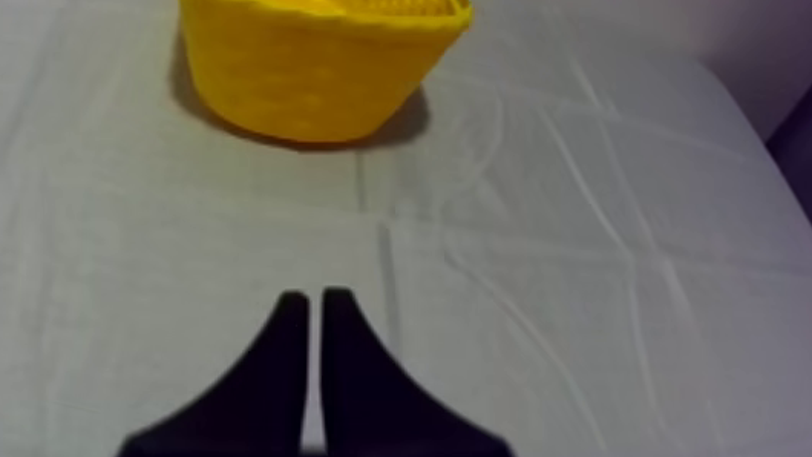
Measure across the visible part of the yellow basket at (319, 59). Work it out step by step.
Physical size: about 16.0 cm
Opposite edges: (183, 26), (466, 26)
Size in the image = 466 - 183 = 283 px
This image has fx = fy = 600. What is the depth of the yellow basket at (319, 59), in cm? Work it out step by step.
Distance = focal length * physical size / size in the image = 600 * 16.0 / 283 = 33.9 cm
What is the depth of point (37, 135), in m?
0.322
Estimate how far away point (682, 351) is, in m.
0.345
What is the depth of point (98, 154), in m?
0.325
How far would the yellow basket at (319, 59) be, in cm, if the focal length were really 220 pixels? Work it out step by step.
Distance = focal length * physical size / size in the image = 220 * 16.0 / 283 = 12.4 cm
